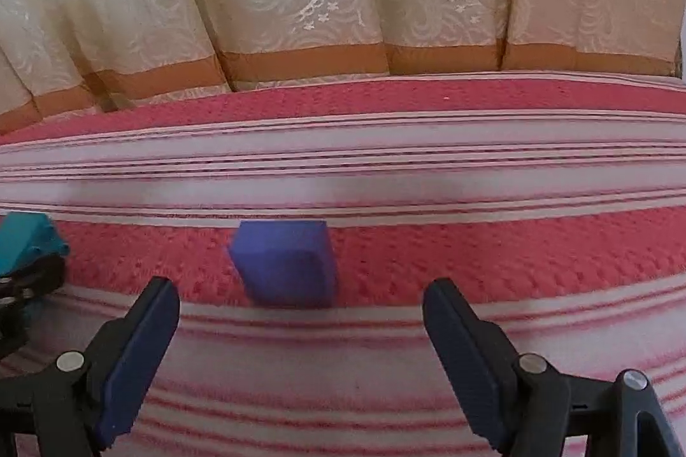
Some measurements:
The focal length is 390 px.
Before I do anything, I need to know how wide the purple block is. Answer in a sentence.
For the purple block, the width is 1.7 in.

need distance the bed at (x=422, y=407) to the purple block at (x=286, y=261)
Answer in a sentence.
Taking depth into account, the bed and the purple block are 3.2 in apart.

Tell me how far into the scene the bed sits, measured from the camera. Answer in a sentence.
From the lens, the bed is about 5.0 in away.

